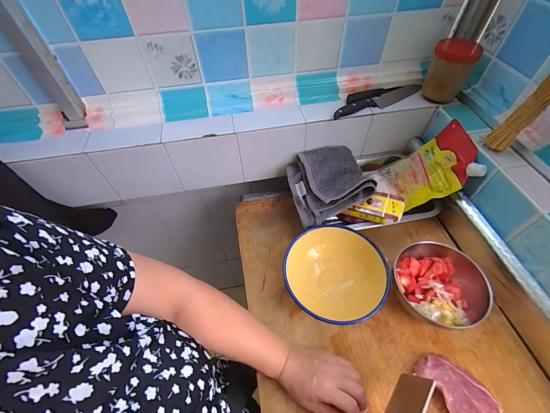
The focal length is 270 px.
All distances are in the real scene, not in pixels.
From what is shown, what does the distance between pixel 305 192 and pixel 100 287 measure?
1.378ft

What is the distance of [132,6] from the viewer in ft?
1.84

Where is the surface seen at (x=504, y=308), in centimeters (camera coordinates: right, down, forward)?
(41.0, 18.2, 48.1)

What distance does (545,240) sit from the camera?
40.9 centimetres

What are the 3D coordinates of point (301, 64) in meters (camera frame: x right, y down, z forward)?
(0.057, -0.301, 0.572)

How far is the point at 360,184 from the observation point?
52.6cm

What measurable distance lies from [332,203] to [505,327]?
36.2 cm

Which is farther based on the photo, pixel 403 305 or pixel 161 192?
pixel 161 192

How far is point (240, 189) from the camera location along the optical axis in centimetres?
81.2

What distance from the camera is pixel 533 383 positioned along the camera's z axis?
41.2 centimetres

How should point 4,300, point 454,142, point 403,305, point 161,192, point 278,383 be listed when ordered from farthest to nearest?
point 161,192 > point 454,142 > point 403,305 > point 278,383 > point 4,300

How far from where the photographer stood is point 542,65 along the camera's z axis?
1.501 ft

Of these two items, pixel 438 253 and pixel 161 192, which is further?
pixel 161 192

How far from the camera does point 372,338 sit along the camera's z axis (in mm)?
459

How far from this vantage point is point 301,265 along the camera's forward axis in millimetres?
497

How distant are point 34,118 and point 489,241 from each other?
3.055 feet

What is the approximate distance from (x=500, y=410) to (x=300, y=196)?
17.74 inches

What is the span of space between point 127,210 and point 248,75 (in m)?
0.52

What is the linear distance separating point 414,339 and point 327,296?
15.8cm

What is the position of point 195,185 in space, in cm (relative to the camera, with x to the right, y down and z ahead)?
(-19.3, -5.1, 65.0)

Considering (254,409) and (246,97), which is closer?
(254,409)

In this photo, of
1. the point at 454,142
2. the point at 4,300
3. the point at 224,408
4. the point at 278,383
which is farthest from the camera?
the point at 454,142

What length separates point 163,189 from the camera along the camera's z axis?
25.39 inches
